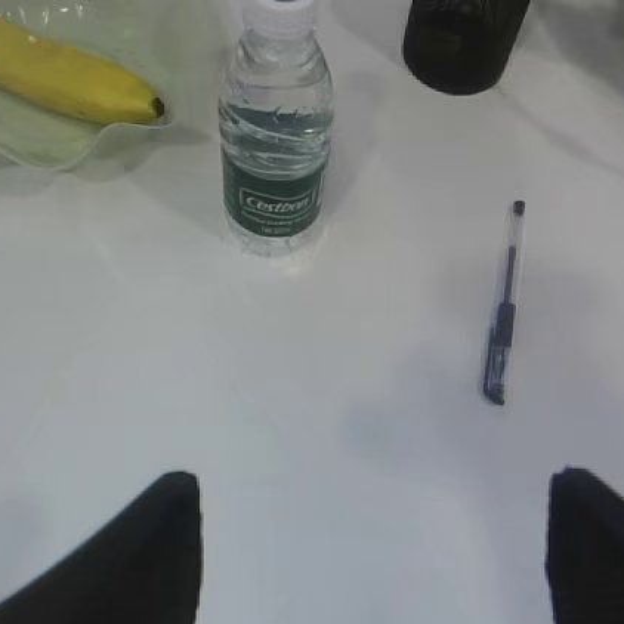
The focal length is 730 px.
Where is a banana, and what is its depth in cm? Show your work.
Position in the image: (67, 80)
Edge pixels: (10, 90), (35, 36)
Size in pixels = sqrt((35 - 10)^2 + (90 - 36)^2) = 60 px
Actual size ≈ 3.7 cm
Distance from the camera = focal length * actual size / size in pixels = 730 * 3.7 / 60 = 45.0 cm
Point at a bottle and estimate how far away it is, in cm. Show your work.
Position in the image: (277, 102)
Edge pixels: (221, 127), (330, 127)
Size in pixels = 330 - 221 = 109 px
Actual size ≈ 5.6 cm
Distance from the camera = focal length * actual size / size in pixels = 730 * 5.6 / 109 = 37.5 cm
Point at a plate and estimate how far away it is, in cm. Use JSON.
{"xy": [172, 43], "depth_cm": 50.7}
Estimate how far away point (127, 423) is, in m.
0.392
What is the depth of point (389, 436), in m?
0.408
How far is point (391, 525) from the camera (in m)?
0.385
